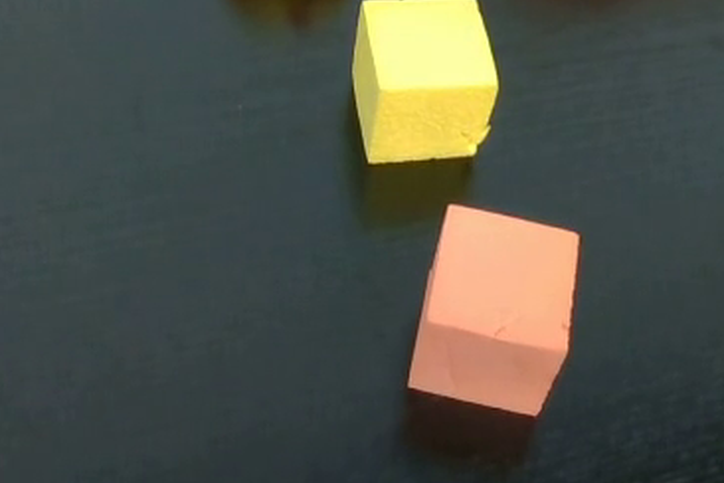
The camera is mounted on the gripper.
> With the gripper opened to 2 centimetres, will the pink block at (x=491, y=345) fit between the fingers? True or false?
false
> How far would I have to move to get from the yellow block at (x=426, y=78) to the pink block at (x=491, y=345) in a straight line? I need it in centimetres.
around 8.2 centimetres
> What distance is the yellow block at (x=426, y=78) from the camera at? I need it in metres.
around 0.342 metres
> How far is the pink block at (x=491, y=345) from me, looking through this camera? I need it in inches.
around 11.7 inches
